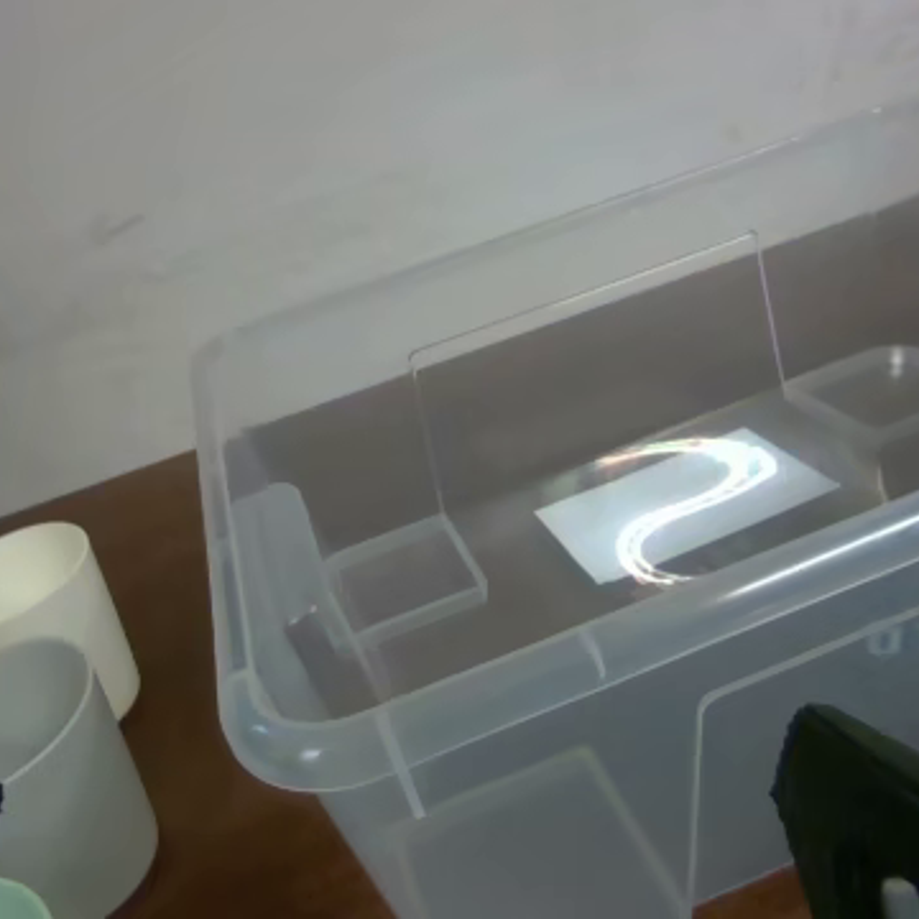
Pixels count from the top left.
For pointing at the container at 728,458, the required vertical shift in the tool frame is down.
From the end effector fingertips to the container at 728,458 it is 37.1 centimeters.
